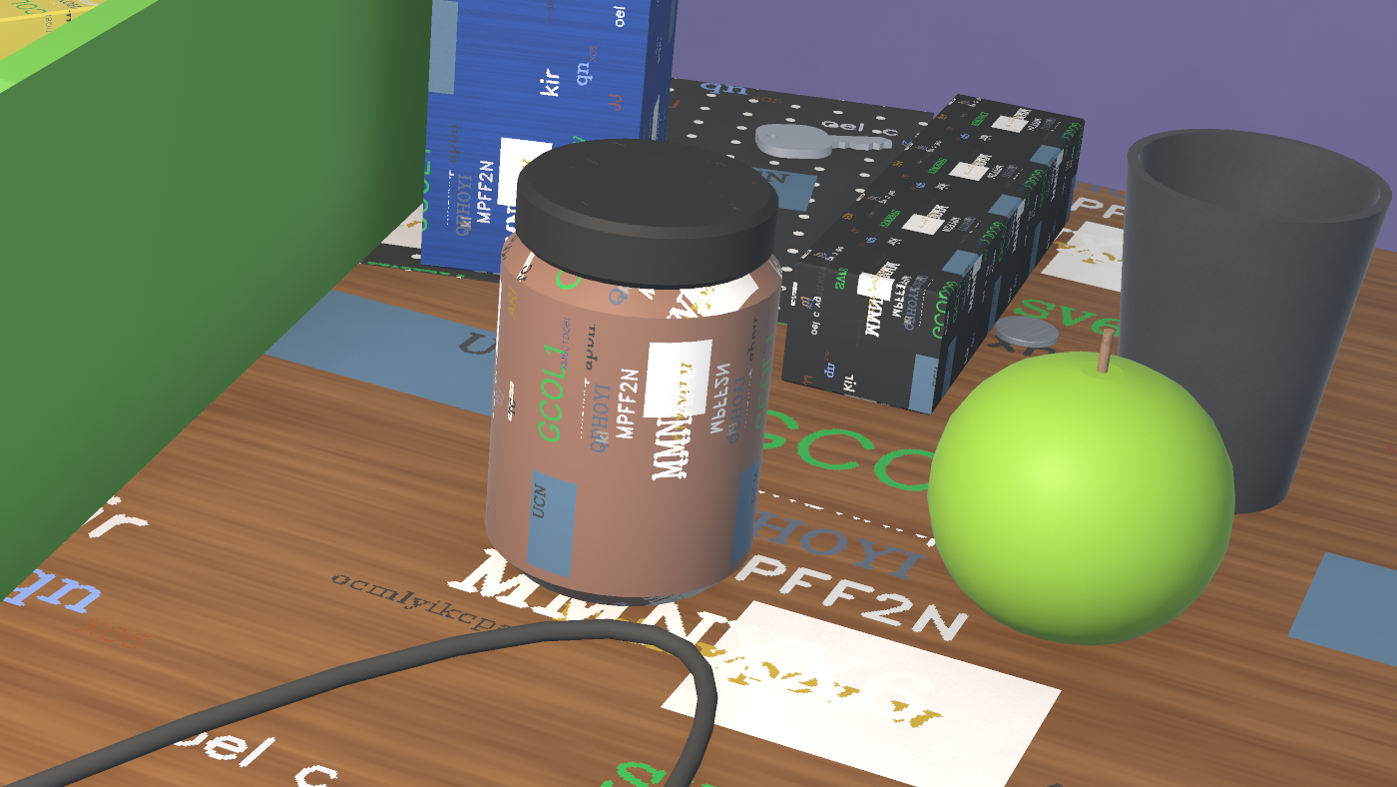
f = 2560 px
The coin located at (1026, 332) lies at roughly 77.3 cm from the camera.
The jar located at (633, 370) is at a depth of 57.4 cm.
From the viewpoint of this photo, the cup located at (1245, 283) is 64.3 cm away.
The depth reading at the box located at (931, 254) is 72.9 cm.
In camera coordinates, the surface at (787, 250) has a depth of 82.1 cm.
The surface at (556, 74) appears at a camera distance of 75.2 cm.
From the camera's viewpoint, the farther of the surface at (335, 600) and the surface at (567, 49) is the surface at (567, 49).
